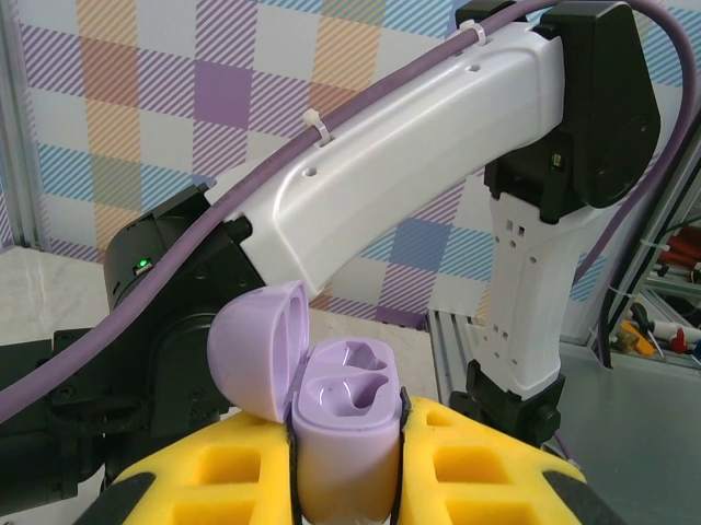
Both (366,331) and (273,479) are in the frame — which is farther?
(366,331)

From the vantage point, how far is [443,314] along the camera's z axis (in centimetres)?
77.1

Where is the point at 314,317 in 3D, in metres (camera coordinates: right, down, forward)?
(-0.047, 0.086, 0.690)

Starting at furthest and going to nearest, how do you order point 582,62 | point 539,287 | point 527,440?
1. point 527,440
2. point 539,287
3. point 582,62

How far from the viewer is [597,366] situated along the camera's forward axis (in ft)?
2.344

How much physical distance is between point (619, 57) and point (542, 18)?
0.041 m

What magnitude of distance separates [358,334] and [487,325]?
1.032 feet

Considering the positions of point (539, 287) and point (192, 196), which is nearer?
point (192, 196)

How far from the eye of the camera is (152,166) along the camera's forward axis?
28.14 inches

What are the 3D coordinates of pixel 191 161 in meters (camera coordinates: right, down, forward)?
(-0.252, -0.169, 0.705)

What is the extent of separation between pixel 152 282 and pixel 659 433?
0.711m

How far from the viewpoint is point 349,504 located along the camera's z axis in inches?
2.97

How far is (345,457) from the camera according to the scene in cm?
7.2

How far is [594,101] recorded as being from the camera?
8.23 inches

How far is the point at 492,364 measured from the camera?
396 mm

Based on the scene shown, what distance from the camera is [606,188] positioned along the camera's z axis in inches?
9.89

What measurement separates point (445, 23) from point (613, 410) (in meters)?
0.602
